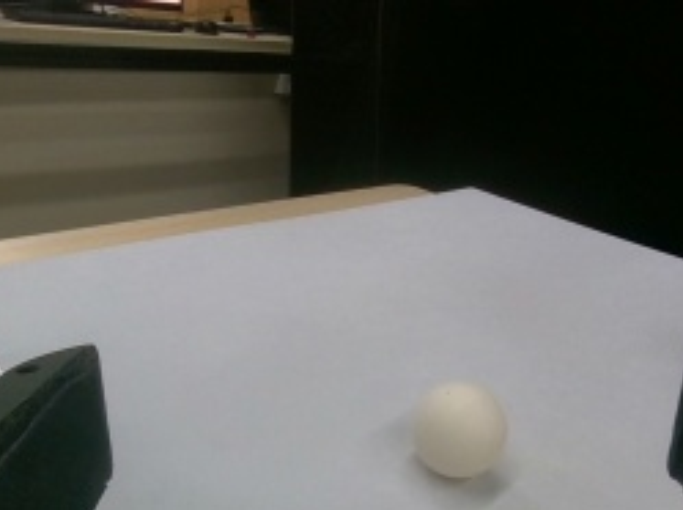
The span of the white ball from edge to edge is 36 mm.
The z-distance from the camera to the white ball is 235 mm.
